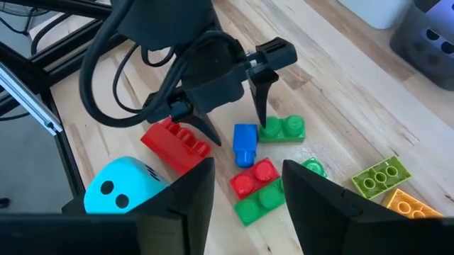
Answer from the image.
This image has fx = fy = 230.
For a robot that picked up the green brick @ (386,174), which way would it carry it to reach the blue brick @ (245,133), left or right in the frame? left
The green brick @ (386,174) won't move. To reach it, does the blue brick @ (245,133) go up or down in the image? down
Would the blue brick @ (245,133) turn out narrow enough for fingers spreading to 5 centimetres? yes
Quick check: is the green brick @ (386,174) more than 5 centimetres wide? no
